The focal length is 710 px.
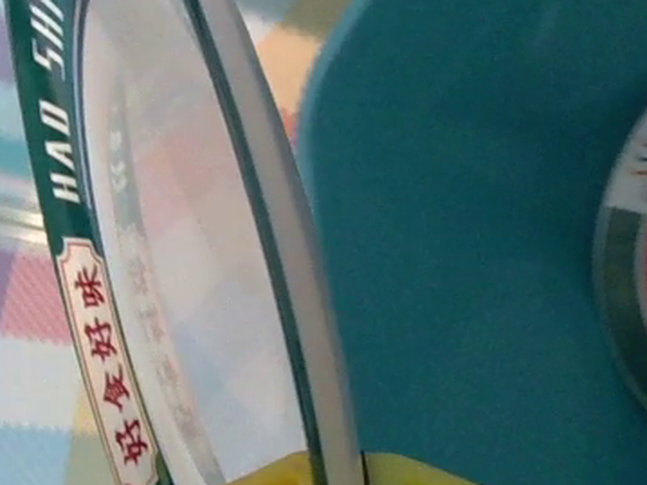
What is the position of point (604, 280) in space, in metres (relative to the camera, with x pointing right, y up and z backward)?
(0.128, -0.017, -0.319)

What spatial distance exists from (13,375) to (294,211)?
731 millimetres

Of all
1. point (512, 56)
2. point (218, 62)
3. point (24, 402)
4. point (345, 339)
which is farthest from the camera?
point (24, 402)

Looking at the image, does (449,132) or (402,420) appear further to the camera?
(449,132)

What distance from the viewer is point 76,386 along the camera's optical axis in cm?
74.2

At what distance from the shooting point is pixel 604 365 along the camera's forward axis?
11.93 inches

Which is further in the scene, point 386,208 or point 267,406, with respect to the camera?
point 386,208

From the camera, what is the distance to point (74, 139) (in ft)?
0.620

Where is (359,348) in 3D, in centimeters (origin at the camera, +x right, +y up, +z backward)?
(1.3, -3.7, -24.8)

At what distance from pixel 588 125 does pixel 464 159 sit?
2.57 inches

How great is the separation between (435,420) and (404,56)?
14.7 cm

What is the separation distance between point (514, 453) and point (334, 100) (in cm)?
15.9

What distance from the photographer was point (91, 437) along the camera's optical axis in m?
0.736

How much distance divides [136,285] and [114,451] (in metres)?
0.052

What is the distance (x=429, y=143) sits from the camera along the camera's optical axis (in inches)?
12.38

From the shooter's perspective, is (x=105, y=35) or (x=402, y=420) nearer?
(x=105, y=35)

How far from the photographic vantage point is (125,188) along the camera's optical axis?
0.588 ft

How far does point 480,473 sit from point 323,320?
0.651 ft

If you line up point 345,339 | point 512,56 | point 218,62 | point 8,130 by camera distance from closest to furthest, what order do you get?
point 218,62, point 345,339, point 512,56, point 8,130

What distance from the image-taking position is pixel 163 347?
0.190 m

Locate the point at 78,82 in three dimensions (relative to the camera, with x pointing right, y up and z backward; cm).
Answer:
(-5.9, 3.9, -17.0)

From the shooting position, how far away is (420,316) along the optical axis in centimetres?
27.0

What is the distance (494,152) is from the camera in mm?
326
